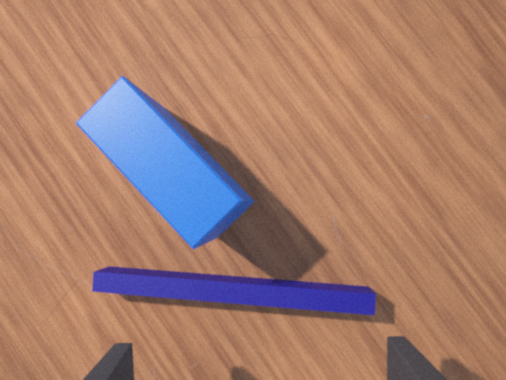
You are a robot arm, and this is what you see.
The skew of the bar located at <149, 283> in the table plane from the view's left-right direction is 3 deg.
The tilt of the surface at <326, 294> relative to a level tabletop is 1 deg.
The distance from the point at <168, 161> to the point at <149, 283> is 59 millimetres.
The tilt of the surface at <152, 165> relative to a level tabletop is 0 deg.
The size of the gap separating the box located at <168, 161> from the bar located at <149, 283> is 16 millimetres.
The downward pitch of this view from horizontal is 85 deg.
